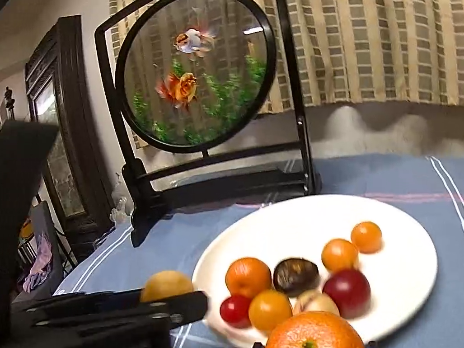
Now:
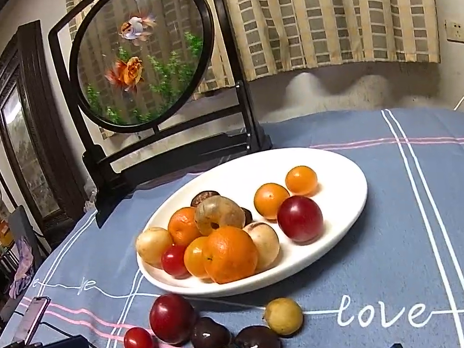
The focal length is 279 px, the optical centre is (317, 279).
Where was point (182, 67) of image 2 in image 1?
[240, 92]
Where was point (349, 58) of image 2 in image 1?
[392, 96]
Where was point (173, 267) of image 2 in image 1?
[234, 317]
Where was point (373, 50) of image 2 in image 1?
[418, 91]
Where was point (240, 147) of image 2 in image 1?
[294, 186]
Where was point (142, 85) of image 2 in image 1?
[195, 104]
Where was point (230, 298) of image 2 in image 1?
out of view
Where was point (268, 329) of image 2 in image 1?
out of view
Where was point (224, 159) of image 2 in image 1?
[275, 195]
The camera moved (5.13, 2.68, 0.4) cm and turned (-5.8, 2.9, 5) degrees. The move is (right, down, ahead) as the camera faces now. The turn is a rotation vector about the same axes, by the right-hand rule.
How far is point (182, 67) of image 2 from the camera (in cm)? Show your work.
Same point in image 1: (240, 92)
Lens distortion: too large to triangulate
Estimated depth ≈ 29.8 cm
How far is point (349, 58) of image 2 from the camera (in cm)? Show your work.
Same point in image 1: (392, 96)
Lens distortion: too large to triangulate
Estimated depth ≈ 70.2 cm
